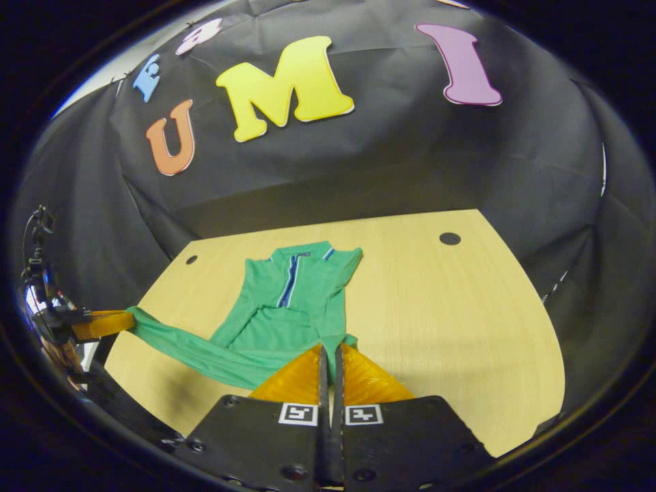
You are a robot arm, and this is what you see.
Of the shirt at x=284, y=308 and the table at x=442, y=308, which sits deeper in the scene? Answer: shirt
what depth is the spot at x=452, y=233 at
Measure in cm. Leave out the unit. Answer: 48
Range to the spot at x=333, y=193 (cm)? Leave out the unit. Answer: 58
i need the depth for the spot at x=214, y=104
Measure in cm. Leave out the unit. Answer: 46
Say whether the spot at x=253, y=308 sits closer to the lens than the spot at x=275, y=276 does. Reply YES or NO. Answer: YES
How far back from the lens is the spot at x=197, y=284 (cm)? Leave out the unit. Answer: 54
